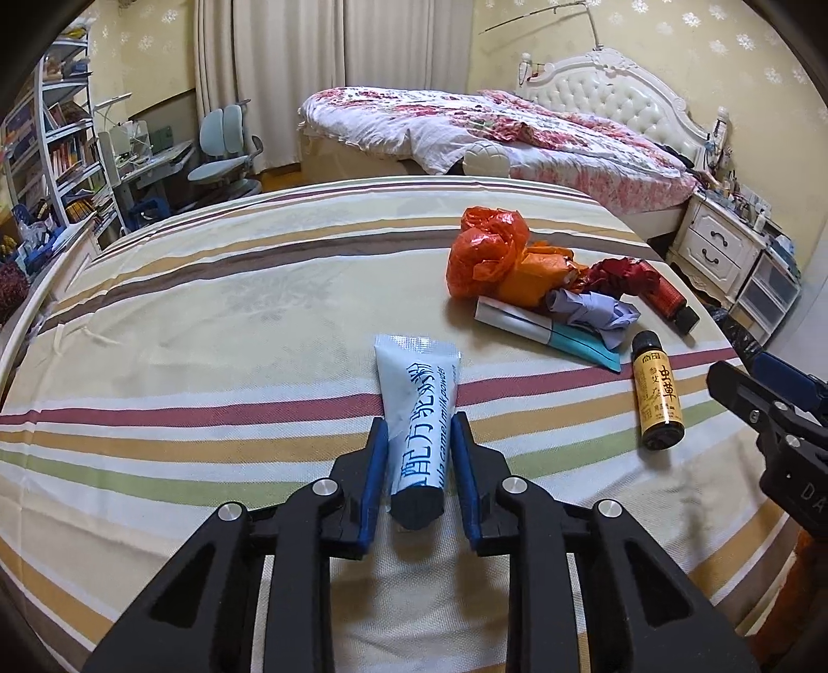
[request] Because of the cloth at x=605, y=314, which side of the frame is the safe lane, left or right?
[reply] Left
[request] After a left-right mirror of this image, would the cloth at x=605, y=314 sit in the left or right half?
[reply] Left
